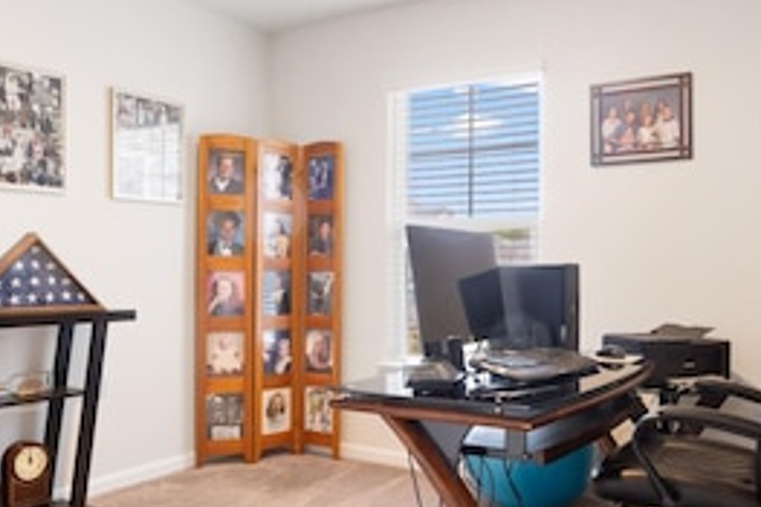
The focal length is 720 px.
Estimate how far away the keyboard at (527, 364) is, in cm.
208.2
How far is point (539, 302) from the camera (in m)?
2.615
